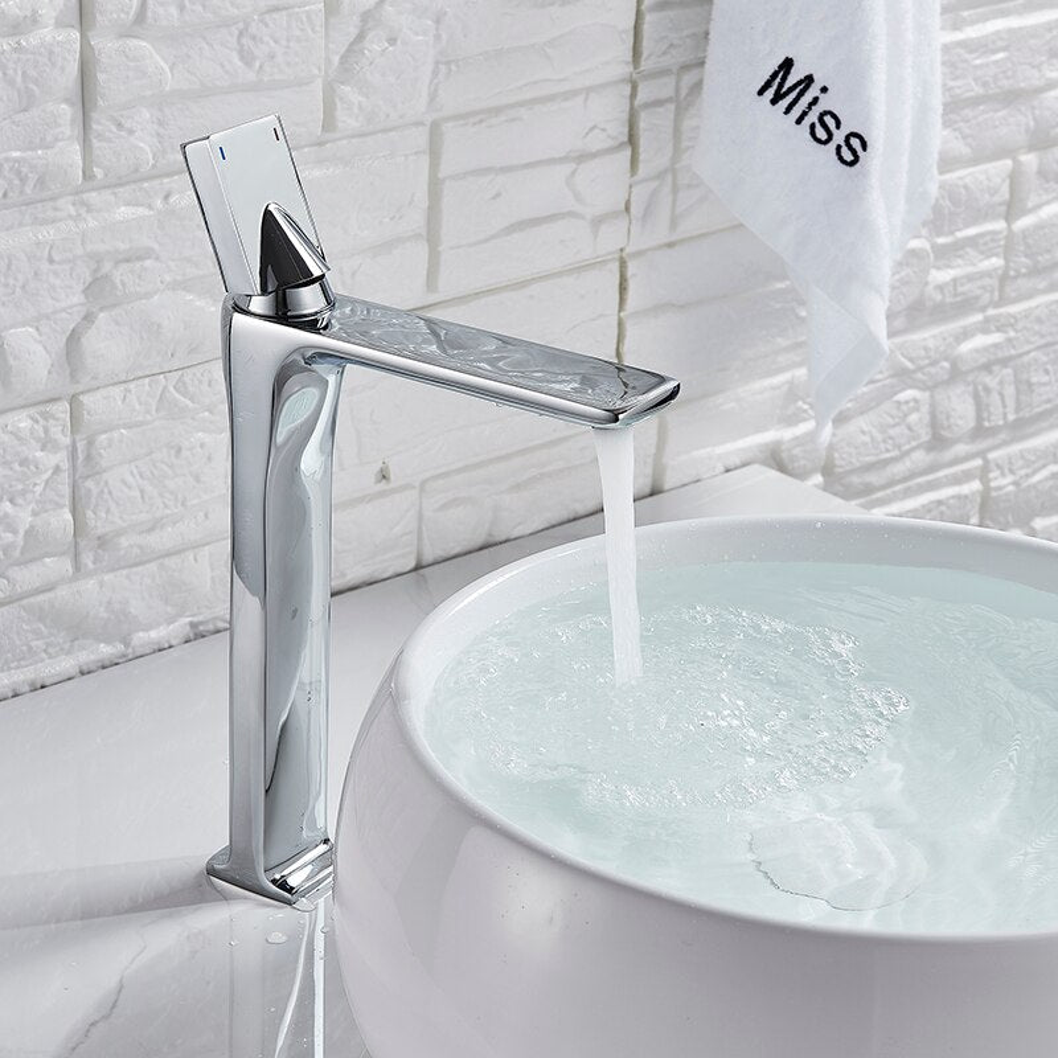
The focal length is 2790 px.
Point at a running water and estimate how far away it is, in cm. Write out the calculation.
Pixel: (620, 546)
Opposite edges: (615, 430), (628, 681)
Size in the image = √((628 - 615)² + (681 - 430)²) = 251 px
Actual size ≈ 10.0 cm
Distance = focal length · actual size / size in the image = 2790 · 10.0 / 251 = 111.2 cm
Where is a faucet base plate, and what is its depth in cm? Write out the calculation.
Pixel: (282, 877)
Opposite edges: (208, 873), (333, 876)
Size in the image = √((333 - 208)² + (876 - 873)²) = 125 px
Actual size ≈ 5.5 cm
Distance = focal length · actual size / size in the image = 2790 · 5.5 / 125 = 122.8 cm
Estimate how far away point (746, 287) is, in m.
1.61
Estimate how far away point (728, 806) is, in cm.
105.2
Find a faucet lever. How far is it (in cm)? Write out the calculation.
Pixel: (258, 221)
Opposite edges: (226, 131), (295, 316)
Size in the image = √((295 - 226)² + (316 - 131)²) = 197 px
Actual size ≈ 7.9 cm
Distance = focal length · actual size / size in the image = 2790 · 7.9 / 197 = 111.9 cm
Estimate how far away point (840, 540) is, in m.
1.16
